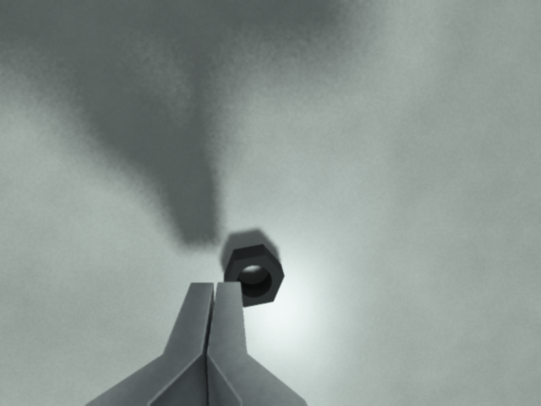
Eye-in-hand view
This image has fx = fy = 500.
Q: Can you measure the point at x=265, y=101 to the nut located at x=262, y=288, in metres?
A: Approx. 0.057 meters.
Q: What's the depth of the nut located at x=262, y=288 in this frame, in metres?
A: Approx. 0.154 meters.
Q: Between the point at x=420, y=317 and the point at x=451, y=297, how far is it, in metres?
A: Approx. 0.013 meters.
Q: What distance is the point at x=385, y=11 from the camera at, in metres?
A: Approx. 0.135 meters.
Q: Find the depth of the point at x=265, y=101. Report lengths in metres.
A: Approx. 0.140 meters.
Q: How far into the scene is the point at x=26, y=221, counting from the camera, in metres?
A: Approx. 0.144 meters.
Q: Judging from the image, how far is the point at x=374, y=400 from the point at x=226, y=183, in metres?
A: Approx. 0.097 meters.
